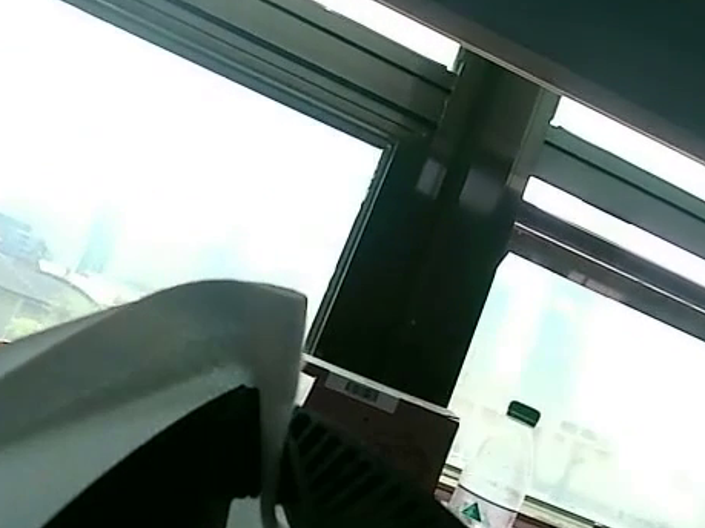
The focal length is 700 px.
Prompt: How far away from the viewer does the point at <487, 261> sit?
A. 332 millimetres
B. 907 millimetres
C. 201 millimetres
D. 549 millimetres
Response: D. 549 millimetres

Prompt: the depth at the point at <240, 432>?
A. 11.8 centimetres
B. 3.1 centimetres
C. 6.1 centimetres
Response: A. 11.8 centimetres

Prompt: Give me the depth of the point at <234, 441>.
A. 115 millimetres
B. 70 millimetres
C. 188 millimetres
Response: A. 115 millimetres

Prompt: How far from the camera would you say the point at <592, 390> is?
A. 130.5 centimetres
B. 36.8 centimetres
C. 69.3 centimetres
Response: C. 69.3 centimetres

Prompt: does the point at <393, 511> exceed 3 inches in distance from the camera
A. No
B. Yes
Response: B. Yes

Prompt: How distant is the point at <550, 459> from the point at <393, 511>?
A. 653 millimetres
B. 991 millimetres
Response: A. 653 millimetres

